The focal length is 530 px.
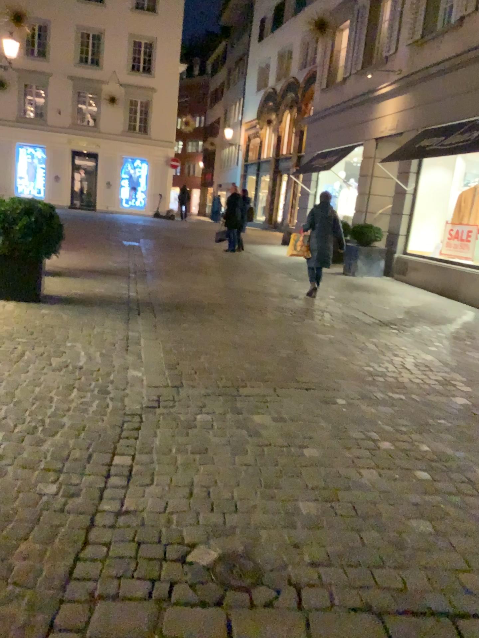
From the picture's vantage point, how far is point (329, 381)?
399cm

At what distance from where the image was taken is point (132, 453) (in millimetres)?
2615

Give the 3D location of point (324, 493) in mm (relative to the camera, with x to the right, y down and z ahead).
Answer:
(388, 822, 2410)

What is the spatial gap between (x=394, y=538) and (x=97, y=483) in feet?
4.14

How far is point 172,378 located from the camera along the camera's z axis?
3.70 meters

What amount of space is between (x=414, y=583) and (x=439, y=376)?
2.72 m

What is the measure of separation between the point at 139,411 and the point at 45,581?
4.62ft

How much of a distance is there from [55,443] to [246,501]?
39.0 inches

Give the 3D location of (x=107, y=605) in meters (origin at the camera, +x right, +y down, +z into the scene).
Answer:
(-0.41, 0.92, 1.66)

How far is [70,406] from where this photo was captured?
3.04 meters

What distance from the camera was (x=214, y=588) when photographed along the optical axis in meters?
1.78

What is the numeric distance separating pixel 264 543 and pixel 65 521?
77 centimetres

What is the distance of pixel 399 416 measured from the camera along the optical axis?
3.43m

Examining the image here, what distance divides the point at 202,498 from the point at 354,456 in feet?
3.03

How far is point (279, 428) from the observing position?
121 inches

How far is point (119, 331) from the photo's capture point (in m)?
4.71

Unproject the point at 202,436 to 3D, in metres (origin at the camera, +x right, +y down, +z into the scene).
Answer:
(-0.20, 0.67, 2.88)

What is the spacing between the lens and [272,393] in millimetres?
3607
